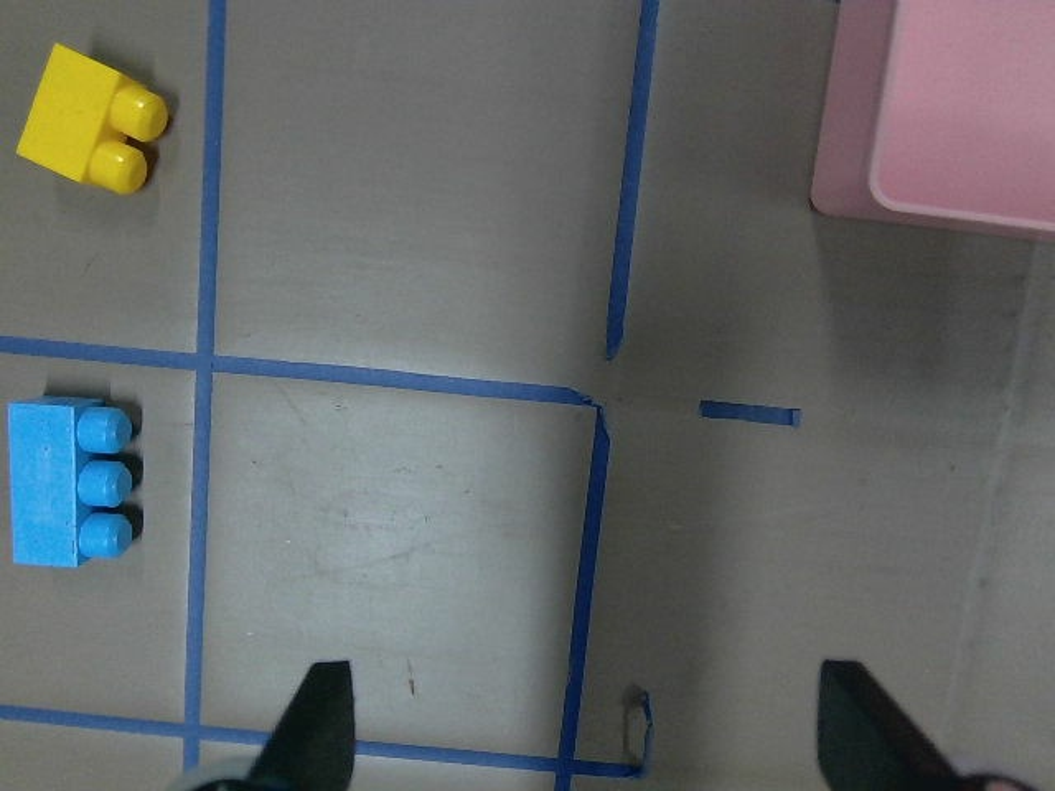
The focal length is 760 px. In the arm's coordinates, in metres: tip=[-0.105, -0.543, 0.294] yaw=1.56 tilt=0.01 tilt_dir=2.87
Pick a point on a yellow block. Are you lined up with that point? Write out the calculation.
Yellow block: at (89, 107)
Where the gripper would land: (554, 444)
Gap right in the picture: about -0.245 m
Gap up in the picture: about 0.191 m
Picture right, in the arm's axes = (cos(yaw), sin(yaw)) = (cos(1.56), sin(1.56)) = (0.011, 1.000)
Picture up, in the arm's axes = (-sin(yaw), cos(yaw)) = (-1.000, 0.011)
Move = gap right * picture right + gap up * picture up = -0.245 * (0.011, 1.000) + 0.191 * (-1.000, 0.011) = (-0.194, -0.243) m
New position = tip + move = (-0.105, -0.543) + (-0.194, -0.243) = (-0.299, -0.786) m
Distance to move = sqrt((-0.194)^2 + (-0.243)^2) = 0.311 m
Lined up (within 0.02 m)? 0.311 >= 0.02, so no
